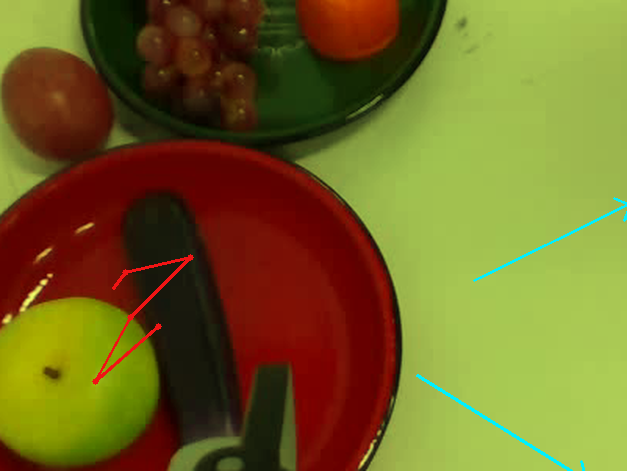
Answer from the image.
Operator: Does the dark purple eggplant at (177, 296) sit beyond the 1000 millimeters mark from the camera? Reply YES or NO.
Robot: NO
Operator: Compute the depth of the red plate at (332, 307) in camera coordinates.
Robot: 489 millimeters or so.
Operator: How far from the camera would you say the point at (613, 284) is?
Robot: About 489 millimeters from the camera.
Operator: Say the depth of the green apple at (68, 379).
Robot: Close to 435 millimeters.
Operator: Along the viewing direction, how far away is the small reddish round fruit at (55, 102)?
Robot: Depth: 517 millimeters.
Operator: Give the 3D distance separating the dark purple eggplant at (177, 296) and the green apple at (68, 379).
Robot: Around 69 millimeters, point to point.
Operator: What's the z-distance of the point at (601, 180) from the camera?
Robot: 516 millimeters from the camera.
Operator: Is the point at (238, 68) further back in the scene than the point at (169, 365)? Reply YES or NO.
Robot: YES
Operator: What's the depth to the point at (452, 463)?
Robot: The camera is 454 millimeters from the point at (452, 463).
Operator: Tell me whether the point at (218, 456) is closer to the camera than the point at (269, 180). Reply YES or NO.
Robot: YES
